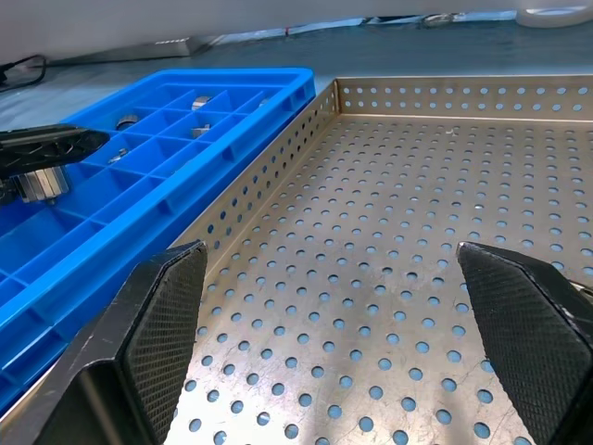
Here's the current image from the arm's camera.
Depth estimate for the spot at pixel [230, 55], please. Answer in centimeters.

Estimated at 69.7 cm.

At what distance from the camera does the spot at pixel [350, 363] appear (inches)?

It's roughly 7.2 in from the lens.

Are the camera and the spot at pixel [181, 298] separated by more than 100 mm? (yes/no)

No.

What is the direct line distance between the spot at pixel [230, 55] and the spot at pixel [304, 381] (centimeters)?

About 66.8 cm, straight-line.

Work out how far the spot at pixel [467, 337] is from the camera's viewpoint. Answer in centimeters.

18.3 cm, roughly.

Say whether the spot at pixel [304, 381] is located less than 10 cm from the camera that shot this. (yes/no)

No.

